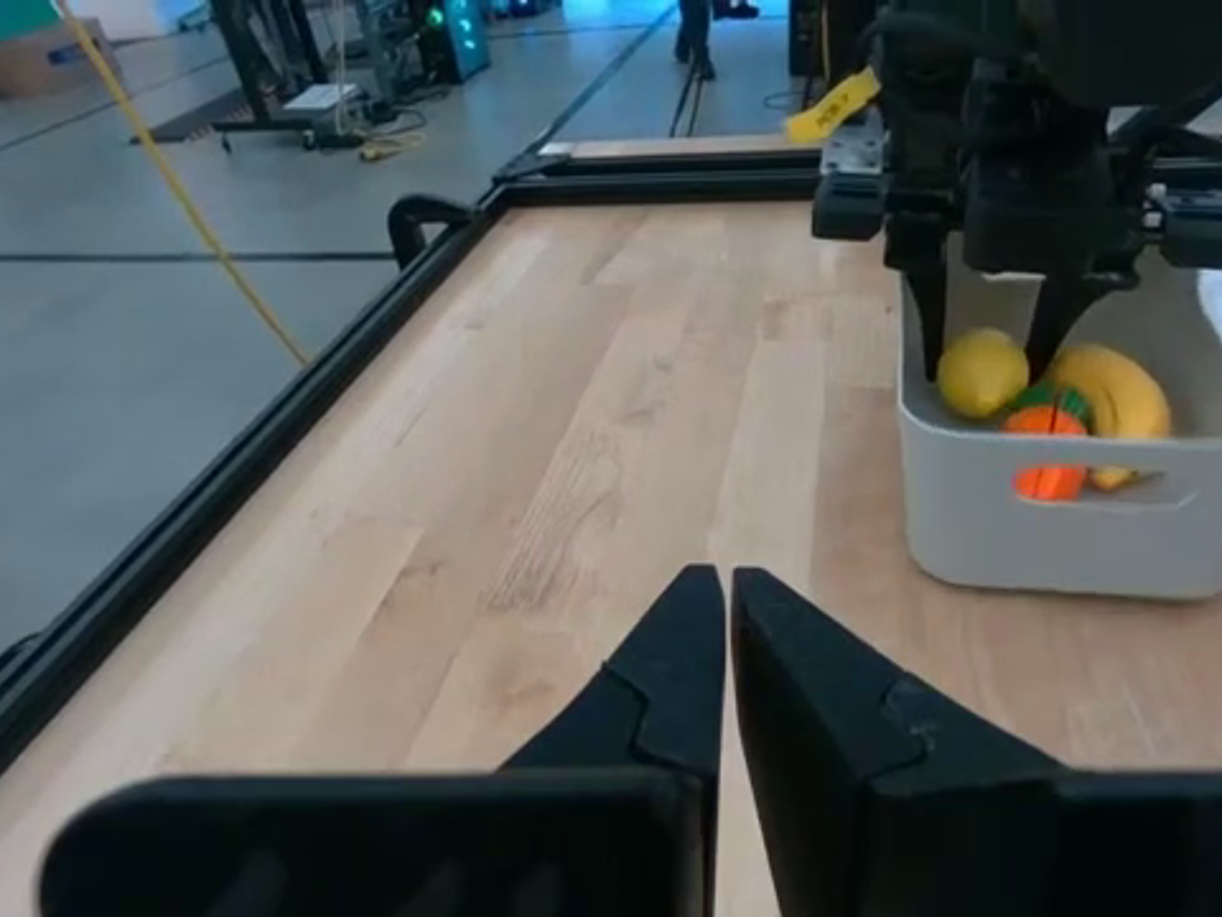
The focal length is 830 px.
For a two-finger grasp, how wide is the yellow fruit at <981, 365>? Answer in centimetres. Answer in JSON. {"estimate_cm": 4.1}
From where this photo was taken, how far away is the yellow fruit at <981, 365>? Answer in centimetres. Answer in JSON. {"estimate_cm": 39.3}
